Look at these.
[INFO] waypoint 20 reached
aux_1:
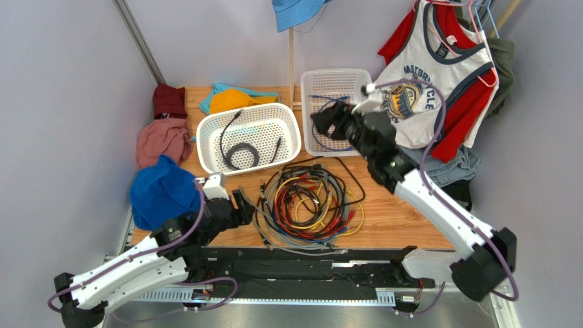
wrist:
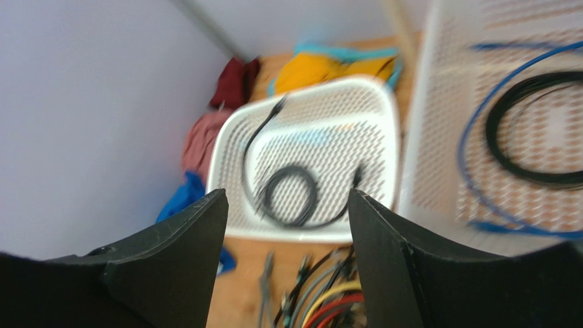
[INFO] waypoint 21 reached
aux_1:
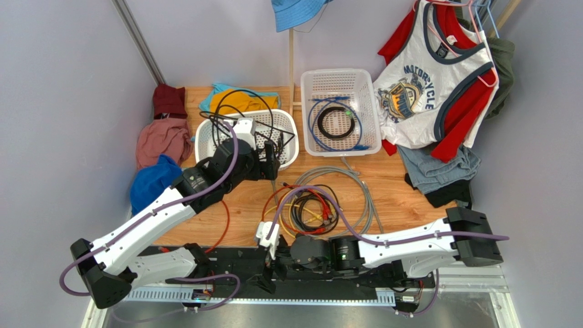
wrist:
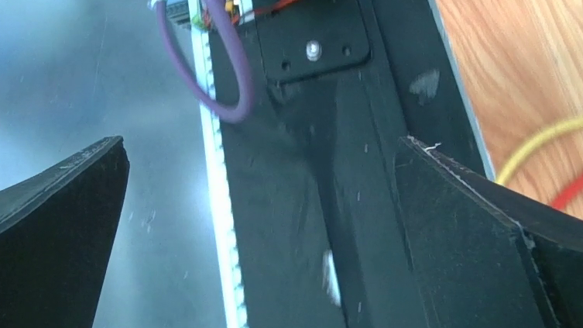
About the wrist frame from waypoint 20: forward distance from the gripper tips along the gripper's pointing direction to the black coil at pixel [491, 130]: 18.9 cm
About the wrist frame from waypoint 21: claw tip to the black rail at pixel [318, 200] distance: 16.3 cm
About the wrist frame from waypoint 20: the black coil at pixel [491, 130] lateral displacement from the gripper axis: 26.1 cm to the right
